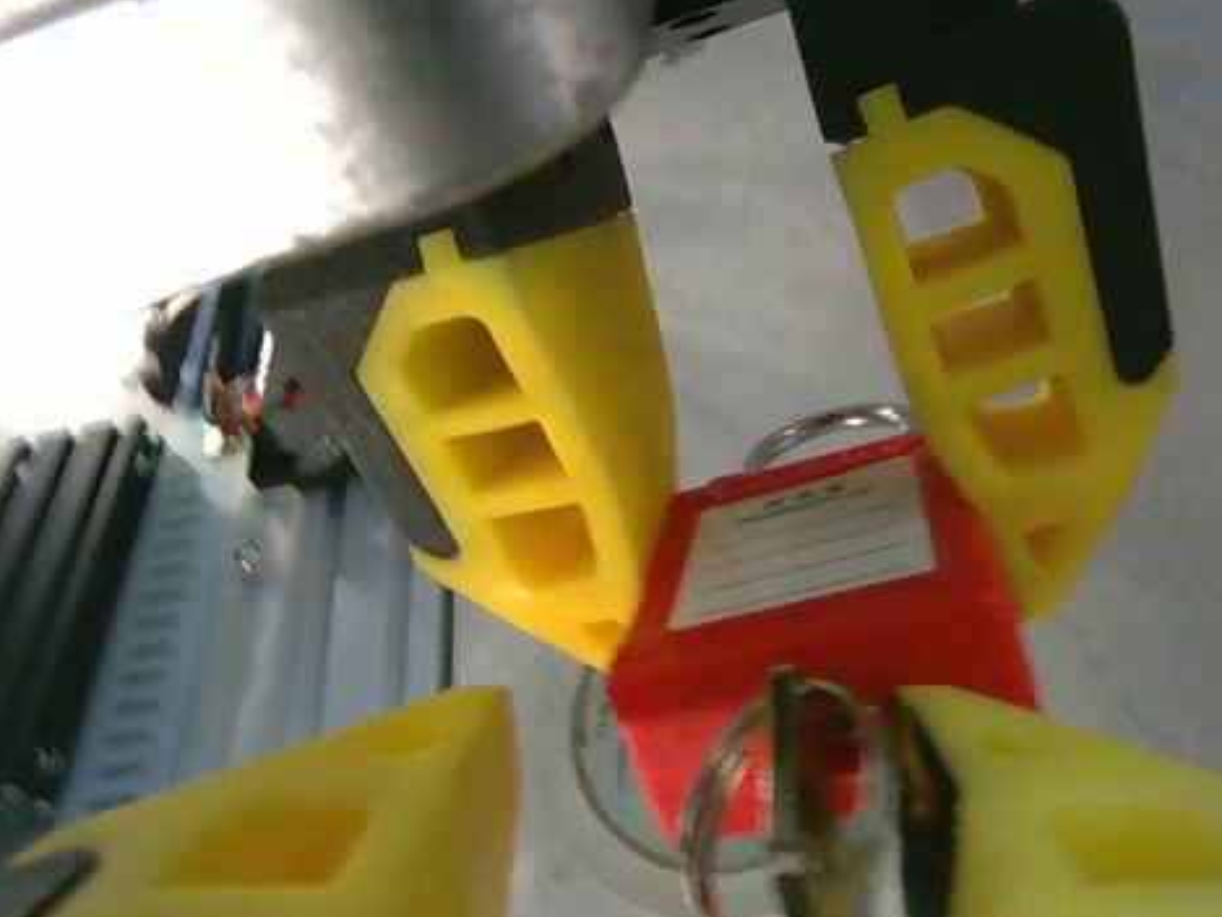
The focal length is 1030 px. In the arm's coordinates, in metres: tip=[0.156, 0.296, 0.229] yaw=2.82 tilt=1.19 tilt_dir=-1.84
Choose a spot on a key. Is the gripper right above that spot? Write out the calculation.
Key: pixel (819, 847)
Spot straight below the gripper: (706, 744)
Offset right in the image: about 0.010 m
Offset up in the image: about -0.010 m
Image right, in the arm's axes = (cos(yaw), sin(yaw)) = (cos(2.82), sin(2.82)) = (-0.949, 0.316)
Image up, in the arm's axes = (-sin(yaw), cos(yaw)) = (-0.316, -0.949)
Move = offset right * image right + offset up * image up = 0.010 * (-0.949, 0.316) + (-0.010) * (-0.316, -0.949) = (-0.006, 0.013) m
Target = tip + move = (0.156, 0.296) + (-0.006, 0.013) = (0.150, 0.309) m
Length of the move = sqrt((-0.006)^2 + 0.013^2) = 0.014 m
Lined up (within 0.02 m)? 0.014 < 0.02, so yes
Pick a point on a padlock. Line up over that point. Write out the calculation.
Padlock: pixel (819, 600)
Spot straight below the gripper: (706, 744)
Offset right in the image: about 0.011 m
Offset up in the image: about 0.011 m
Image right, in the arm's axes = (cos(yaw), sin(yaw)) = (cos(2.82), sin(2.82)) = (-0.949, 0.316)
Image up, in the arm's axes = (-sin(yaw), cos(yaw)) = (-0.316, -0.949)
Move = offset right * image right + offset up * image up = 0.011 * (-0.949, 0.316) + 0.011 * (-0.316, -0.949) = (-0.014, -0.007) m
Target = tip + move = (0.156, 0.296) + (-0.014, -0.007) = (0.142, 0.289) m
Length of the move = sqrt((-0.014)^2 + (-0.007)^2) = 0.016 m
Already lined up (within 0.02 m)? 0.016 < 0.02, so yes
